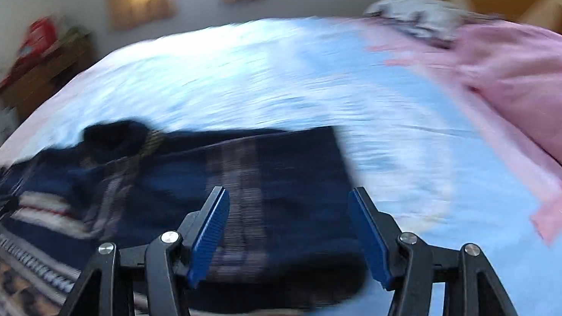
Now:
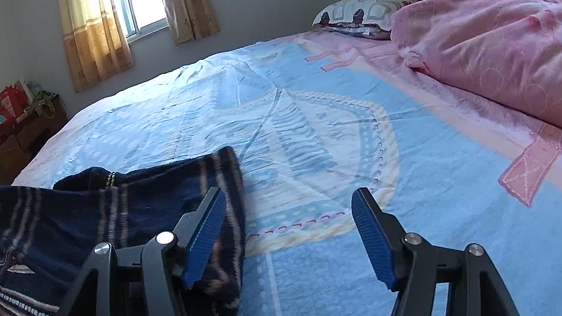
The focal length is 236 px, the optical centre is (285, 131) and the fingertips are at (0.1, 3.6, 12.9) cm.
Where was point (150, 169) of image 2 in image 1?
[196, 134]
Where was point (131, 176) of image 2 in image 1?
[174, 138]
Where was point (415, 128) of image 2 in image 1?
[467, 149]
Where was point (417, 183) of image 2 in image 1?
[467, 202]
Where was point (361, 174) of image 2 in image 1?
[419, 183]
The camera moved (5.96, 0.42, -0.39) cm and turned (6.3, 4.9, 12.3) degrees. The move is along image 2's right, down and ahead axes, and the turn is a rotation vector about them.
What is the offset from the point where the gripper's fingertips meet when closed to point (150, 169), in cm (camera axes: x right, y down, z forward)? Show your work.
Match in image 1: (196, 134)
Lens distortion: too large to triangulate
Estimated depth ~ 26.3 cm
Right of the camera ~ -17.4 cm
Down from the camera ~ 4.9 cm
From the fingertips = (right, down, depth) - fingertips = (-17.4, 4.9, 26.3) - (0.1, 3.6, 12.9) = (-17.5, 1.3, 13.4) cm
If I closed now, would that point be between the fingertips? no
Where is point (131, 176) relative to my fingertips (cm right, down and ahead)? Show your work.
Match in image 1: (174, 138)
Lens distortion: too large to triangulate
Estimated depth ~ 25.4 cm
Right of the camera ~ -20.0 cm
Down from the camera ~ 5.8 cm
From the fingertips = (right, down, depth) - fingertips = (-20.0, 5.8, 25.4) - (0.1, 3.6, 12.9) = (-20.1, 2.2, 12.5) cm
If I closed now, would that point be between the fingertips? no
